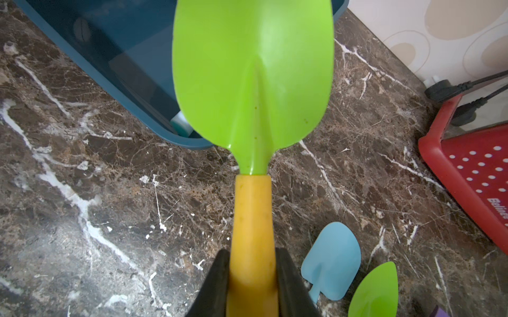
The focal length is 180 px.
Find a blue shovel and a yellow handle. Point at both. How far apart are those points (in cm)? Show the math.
Blue shovel: at (330, 265), depth ≈ 23.7 cm
Yellow handle: at (253, 299), depth ≈ 6.7 cm
Gap across the image ≈ 13.4 cm
Depth gap = 23.7 - 6.7 = 17.0 cm
Total distance = sqrt(gap across the image^2 + depth gap^2) = sqrt(13.4^2 + 17.0^2) = 21.6 cm
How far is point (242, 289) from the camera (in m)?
0.069
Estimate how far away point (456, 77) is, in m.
0.389
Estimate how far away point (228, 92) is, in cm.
8.2
